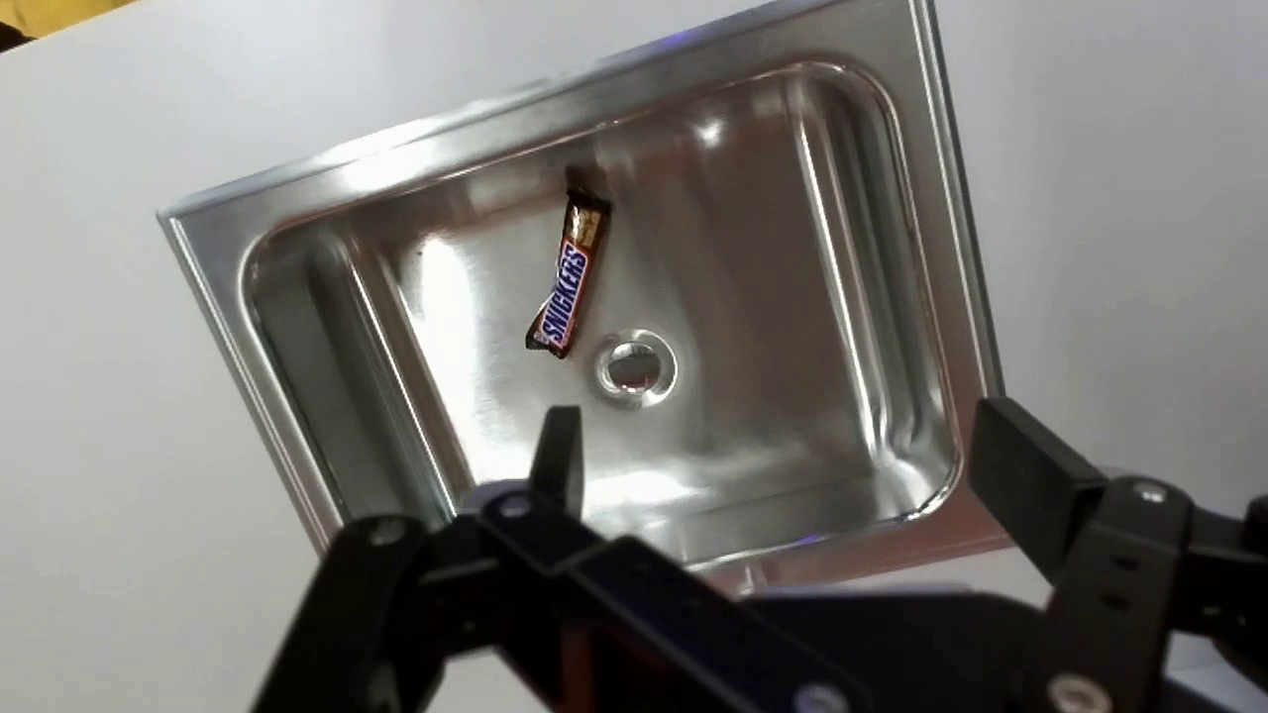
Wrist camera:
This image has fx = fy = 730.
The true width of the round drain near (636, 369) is 2.5 in.
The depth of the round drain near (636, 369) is 23.1 in.
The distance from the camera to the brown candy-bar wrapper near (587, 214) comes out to 21.0 in.
